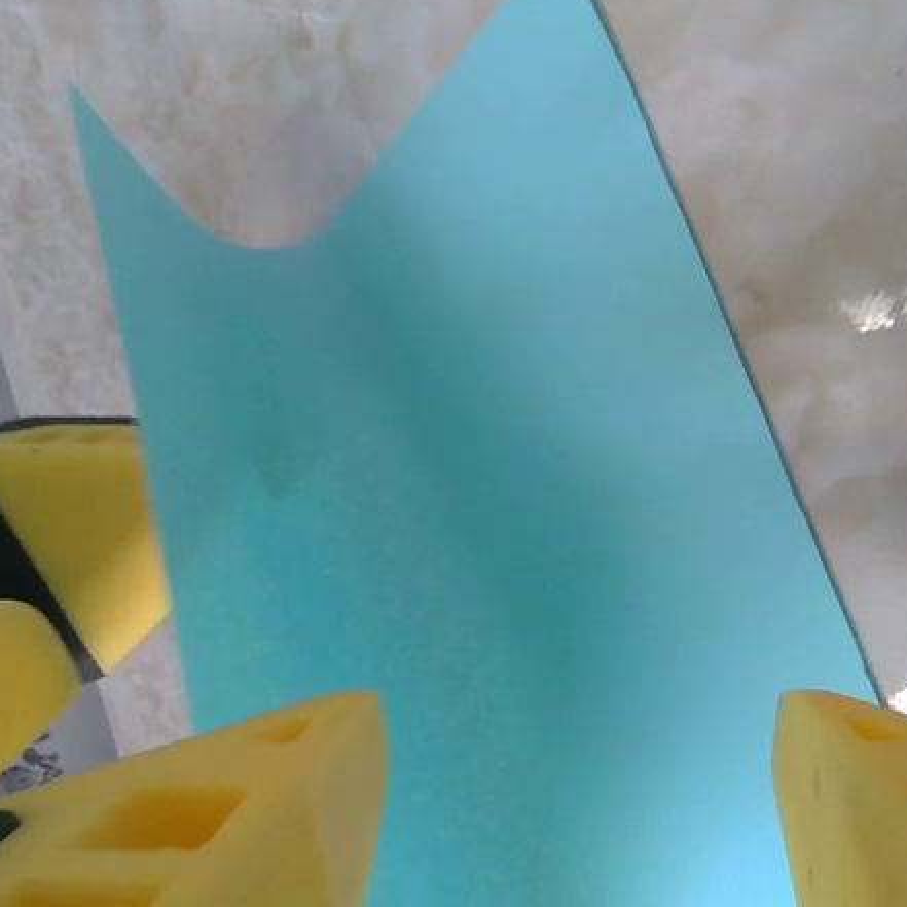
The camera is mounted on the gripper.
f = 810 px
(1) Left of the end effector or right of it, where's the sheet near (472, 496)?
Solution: left
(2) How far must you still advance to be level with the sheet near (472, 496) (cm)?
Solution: 9.1
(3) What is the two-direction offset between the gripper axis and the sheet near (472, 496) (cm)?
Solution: left: 2.4, then down: 2.4
